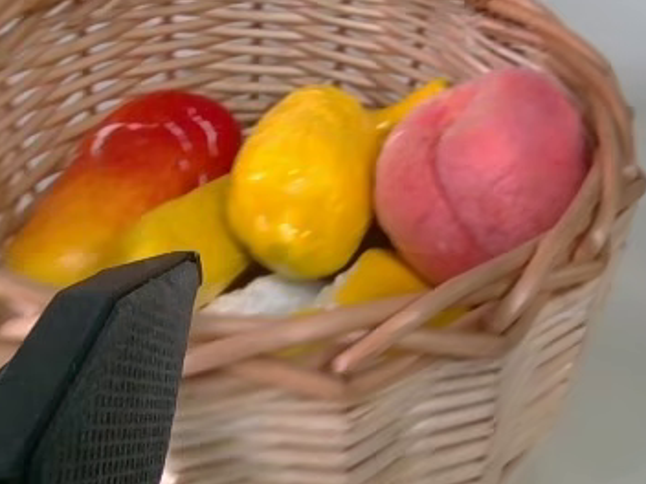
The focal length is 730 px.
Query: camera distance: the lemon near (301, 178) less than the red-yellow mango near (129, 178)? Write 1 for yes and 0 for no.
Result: 1
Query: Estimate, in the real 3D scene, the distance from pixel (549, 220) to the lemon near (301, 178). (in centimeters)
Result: 6.9 cm
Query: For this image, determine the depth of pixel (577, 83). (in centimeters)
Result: 20.3 cm
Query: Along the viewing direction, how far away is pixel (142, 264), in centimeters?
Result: 9.7 cm
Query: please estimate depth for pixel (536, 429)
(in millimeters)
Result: 198 mm
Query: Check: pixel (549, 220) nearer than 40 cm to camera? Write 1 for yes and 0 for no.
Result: 1
